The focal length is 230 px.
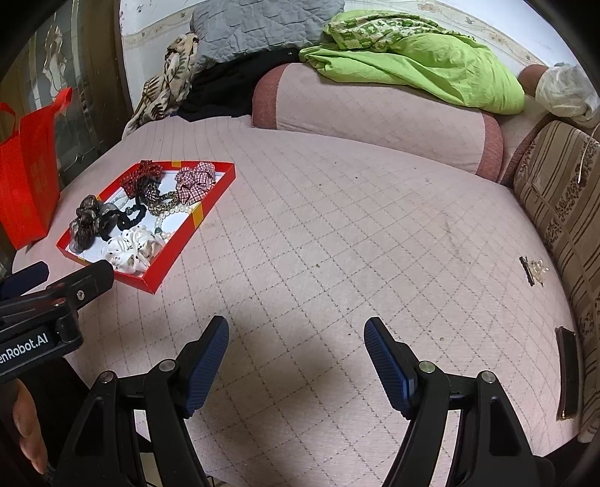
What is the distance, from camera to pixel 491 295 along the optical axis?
229 mm

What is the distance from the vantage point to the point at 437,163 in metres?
0.494

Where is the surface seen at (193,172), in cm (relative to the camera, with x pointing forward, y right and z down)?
(34.3, -17.4, -14.5)

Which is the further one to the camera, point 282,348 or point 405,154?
point 405,154

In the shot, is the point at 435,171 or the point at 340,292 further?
the point at 435,171

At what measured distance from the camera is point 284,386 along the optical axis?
0.574 ft

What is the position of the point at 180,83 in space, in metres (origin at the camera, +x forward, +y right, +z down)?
(0.592, -0.430, -0.653)

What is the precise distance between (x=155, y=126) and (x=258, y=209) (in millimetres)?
695

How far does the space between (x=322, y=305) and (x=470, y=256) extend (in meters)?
0.248

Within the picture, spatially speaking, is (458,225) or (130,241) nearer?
(130,241)

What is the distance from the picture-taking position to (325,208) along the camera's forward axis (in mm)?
336

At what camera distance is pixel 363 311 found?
22.7 centimetres

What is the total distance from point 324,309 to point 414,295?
0.361ft

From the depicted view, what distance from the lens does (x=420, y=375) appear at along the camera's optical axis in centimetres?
6.5

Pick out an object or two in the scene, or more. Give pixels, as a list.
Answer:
- pale trinket (534, 268)
- striped cushion (563, 195)

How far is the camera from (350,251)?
28.2 cm

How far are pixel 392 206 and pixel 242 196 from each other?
244 mm

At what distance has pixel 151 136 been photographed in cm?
57.3
